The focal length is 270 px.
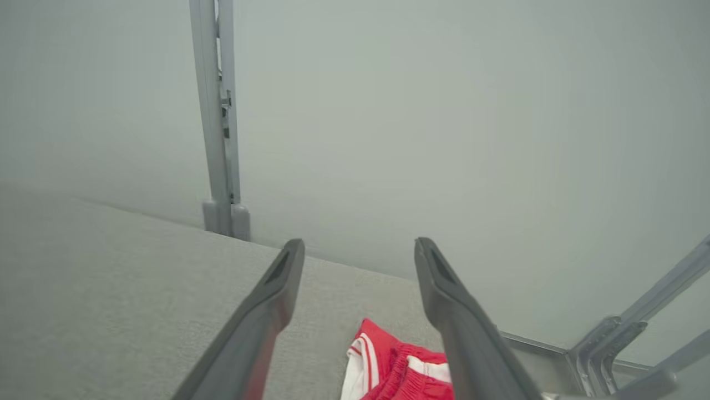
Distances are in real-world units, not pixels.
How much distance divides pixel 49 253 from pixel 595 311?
37.32 inches

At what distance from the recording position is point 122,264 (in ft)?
1.103

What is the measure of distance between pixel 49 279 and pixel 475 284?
672mm

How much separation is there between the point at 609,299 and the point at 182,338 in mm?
757

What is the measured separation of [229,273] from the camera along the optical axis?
362 mm

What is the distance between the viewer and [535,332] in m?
0.626

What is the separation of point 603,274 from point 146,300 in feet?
2.483

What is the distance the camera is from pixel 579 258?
1.691ft

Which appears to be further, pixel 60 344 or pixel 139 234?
pixel 139 234

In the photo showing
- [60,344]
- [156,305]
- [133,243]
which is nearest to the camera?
[60,344]

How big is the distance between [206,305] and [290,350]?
0.113m

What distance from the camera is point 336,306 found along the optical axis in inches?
13.63

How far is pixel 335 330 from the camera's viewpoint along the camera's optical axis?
0.313 metres

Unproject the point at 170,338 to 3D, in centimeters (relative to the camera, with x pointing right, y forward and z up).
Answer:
(-18.1, 26.6, -11.4)

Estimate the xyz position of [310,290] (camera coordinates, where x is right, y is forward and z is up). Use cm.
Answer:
(-5.8, 36.4, -9.0)

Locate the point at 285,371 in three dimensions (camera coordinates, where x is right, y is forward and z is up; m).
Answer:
(-0.067, 0.263, -0.144)

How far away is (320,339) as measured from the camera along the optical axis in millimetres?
301

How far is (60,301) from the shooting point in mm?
272

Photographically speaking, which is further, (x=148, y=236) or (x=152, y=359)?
(x=148, y=236)

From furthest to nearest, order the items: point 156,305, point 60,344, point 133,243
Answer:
point 133,243 → point 156,305 → point 60,344

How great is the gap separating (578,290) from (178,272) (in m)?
0.717

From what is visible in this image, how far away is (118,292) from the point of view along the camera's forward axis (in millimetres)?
298

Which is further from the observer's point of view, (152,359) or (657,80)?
(657,80)
